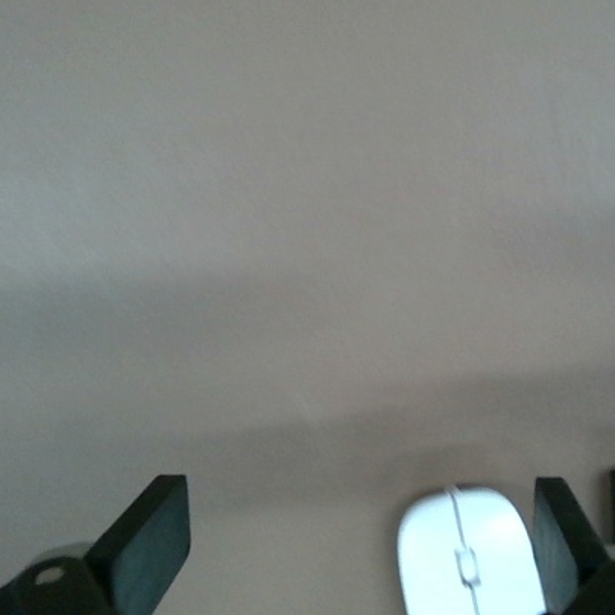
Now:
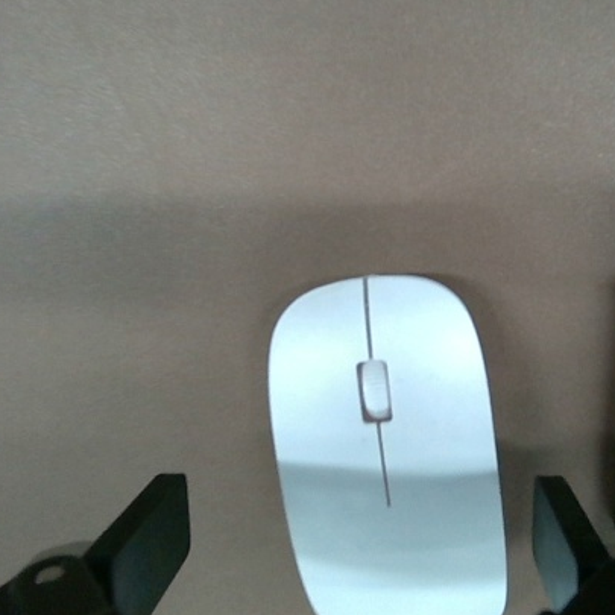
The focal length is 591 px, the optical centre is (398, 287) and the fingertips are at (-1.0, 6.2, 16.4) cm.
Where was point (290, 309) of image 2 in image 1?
[407, 514]
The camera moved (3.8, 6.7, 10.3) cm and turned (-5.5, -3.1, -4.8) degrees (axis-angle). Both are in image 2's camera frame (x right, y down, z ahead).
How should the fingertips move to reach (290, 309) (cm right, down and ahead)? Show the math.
In image 1: (407, 514)
Lens distortion: small
Without the rotation = (407, 514) rotated by (5.5, 3.1, 4.8) degrees = (422, 453)
Parallax in y = 453 - 309 = 144 px
Pixels from centre = 453 - 287 = 166 px
Depth = (focal length * move down - pixels from centre * move ahead) / parallax = (591 * 6.7 - 166 * 10.3) / 144 = (3959.7 - 1709.8) / 144 = 2249.9 / 144 = 15.6 cm
Right of the camera = (x - centre x) * depth / focal length = (290 - 398) * 15.6 / 591 = -2.9 cm
Down from the camera = (y - centre y) * depth / focal length = (309 - 287) * 15.6 / 591 = 0.6 cm
Offset = (right, down, depth) - fingertips = (-2.9, 0.6, 15.6) - (-1.0, 6.2, 16.4) = (-1.9, -5.6, -0.8) cm
Would closing now pinch that exact spot? no
